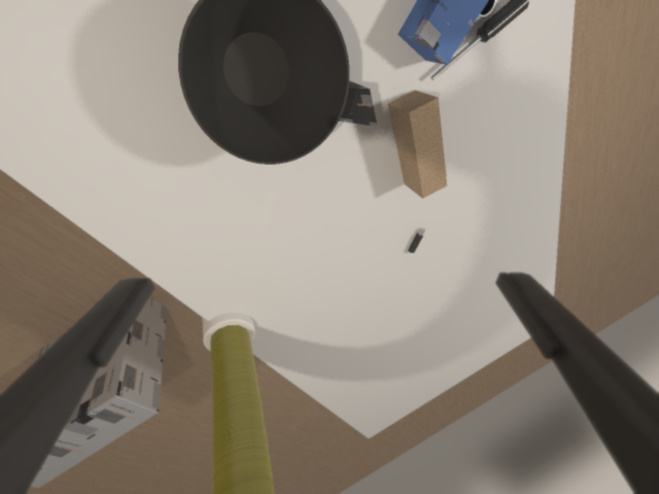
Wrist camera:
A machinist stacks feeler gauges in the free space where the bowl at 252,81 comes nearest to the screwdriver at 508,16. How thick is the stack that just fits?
169 millimetres.
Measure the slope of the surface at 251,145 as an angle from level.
67 deg.
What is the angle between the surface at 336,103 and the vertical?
15 deg.
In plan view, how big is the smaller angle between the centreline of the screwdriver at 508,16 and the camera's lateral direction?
35 deg.
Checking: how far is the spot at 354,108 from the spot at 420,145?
108 millimetres.
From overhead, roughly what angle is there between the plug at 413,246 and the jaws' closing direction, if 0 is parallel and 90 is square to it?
70 deg.
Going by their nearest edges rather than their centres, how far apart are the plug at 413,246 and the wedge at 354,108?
262 millimetres.
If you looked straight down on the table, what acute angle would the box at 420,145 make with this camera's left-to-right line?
70 deg.
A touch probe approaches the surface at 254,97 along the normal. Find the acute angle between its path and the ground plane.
90 deg.
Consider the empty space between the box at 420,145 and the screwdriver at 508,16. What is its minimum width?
23 millimetres.
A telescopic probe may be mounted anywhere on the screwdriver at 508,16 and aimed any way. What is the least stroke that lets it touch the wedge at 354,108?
115 millimetres.
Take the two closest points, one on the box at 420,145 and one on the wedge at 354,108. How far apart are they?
50 millimetres.
